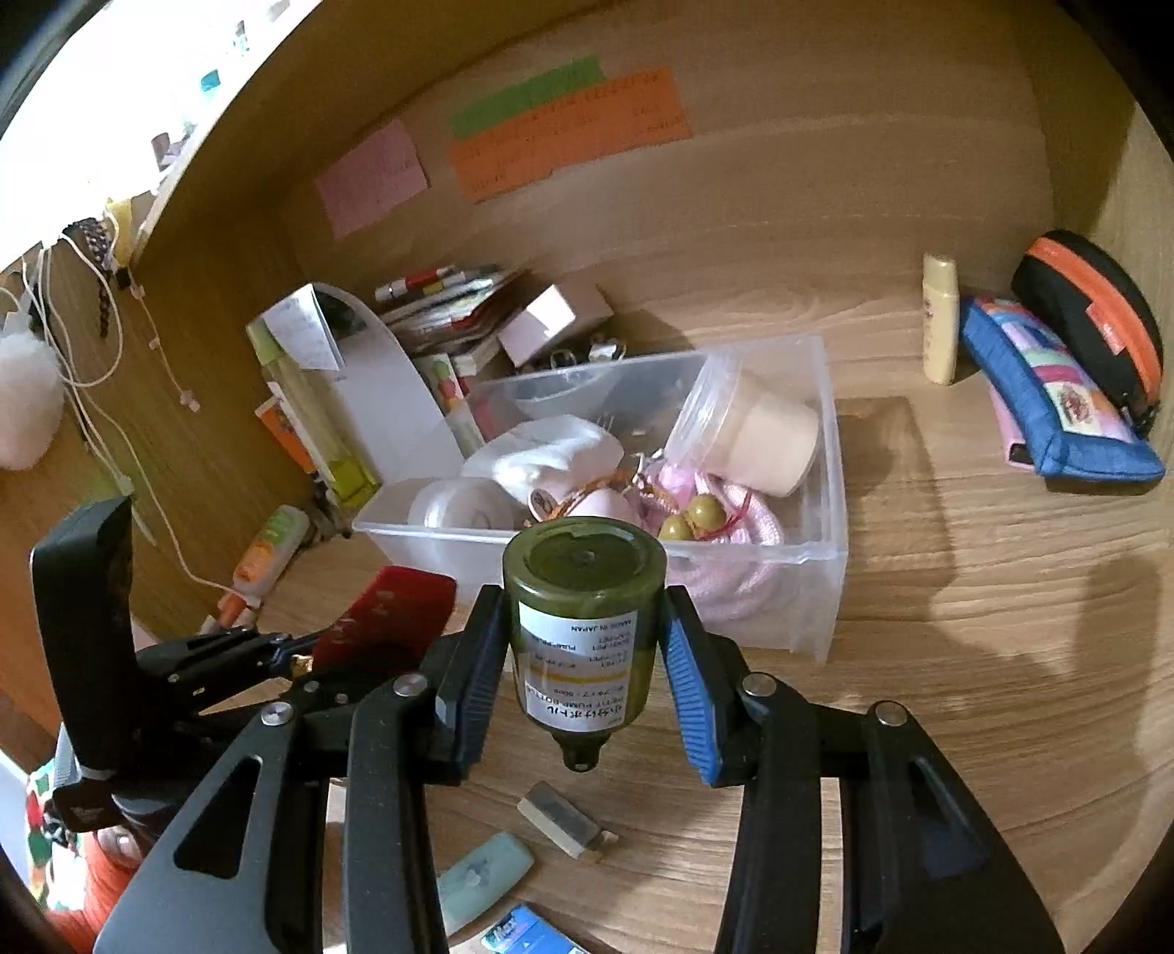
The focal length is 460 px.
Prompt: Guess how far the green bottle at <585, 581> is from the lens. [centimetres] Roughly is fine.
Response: 10 cm

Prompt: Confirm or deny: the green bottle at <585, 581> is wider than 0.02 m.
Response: yes

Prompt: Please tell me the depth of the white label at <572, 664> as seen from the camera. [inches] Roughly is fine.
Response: 4 in

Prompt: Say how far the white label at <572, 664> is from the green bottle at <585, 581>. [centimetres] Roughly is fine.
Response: 2 cm

